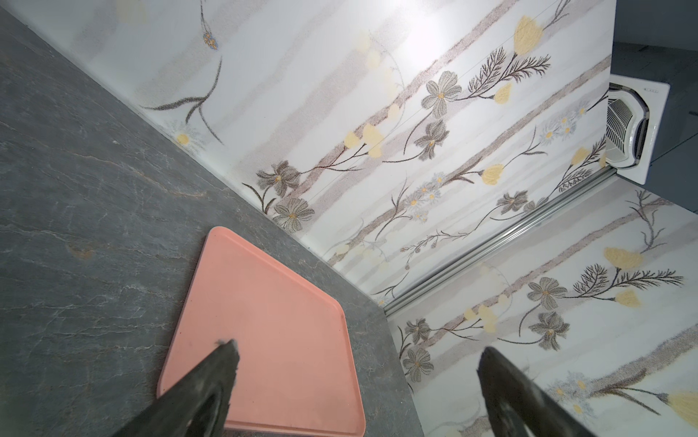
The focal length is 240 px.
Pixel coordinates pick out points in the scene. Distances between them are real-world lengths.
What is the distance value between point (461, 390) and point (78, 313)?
0.90m

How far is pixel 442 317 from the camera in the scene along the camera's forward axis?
2.980ft

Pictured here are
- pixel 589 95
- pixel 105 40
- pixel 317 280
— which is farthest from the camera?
pixel 589 95

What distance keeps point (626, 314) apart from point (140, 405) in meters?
1.02

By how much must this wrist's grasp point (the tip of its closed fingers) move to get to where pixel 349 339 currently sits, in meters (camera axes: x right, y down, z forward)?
(-0.018, 0.238, 0.515)

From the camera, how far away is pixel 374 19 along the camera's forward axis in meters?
0.47

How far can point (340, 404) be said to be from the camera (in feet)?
1.47

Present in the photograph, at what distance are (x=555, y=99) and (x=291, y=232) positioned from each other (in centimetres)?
81.8

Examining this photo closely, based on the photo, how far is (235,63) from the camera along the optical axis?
45.5cm

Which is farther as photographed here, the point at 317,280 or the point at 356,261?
the point at 356,261

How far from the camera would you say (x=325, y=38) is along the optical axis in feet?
1.54

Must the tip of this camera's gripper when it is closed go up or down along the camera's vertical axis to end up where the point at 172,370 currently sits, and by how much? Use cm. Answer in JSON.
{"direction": "down", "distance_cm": 10.1}

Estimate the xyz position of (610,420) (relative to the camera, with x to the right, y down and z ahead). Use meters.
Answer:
(0.597, 0.450, 0.573)

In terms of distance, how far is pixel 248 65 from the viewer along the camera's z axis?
1.516ft

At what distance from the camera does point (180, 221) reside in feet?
1.23

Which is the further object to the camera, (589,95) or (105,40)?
(589,95)

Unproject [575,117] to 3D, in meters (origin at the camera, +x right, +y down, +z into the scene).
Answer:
(0.651, -0.274, 0.727)

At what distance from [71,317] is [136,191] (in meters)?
0.18

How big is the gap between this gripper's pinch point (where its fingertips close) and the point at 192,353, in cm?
28.5

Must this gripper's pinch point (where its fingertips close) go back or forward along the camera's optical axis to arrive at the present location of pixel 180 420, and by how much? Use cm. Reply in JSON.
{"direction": "back", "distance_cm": 2.9}

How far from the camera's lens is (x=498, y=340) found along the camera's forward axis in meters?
0.77

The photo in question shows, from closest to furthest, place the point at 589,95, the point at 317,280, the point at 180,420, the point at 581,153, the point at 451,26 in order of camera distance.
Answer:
the point at 180,420 → the point at 451,26 → the point at 317,280 → the point at 589,95 → the point at 581,153

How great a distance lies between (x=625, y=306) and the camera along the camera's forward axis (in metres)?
0.66

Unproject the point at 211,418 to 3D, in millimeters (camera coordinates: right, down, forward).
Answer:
(-48, 62, 80)

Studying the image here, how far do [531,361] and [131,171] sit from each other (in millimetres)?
1008

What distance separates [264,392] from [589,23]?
0.98 metres

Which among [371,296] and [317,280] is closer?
[317,280]
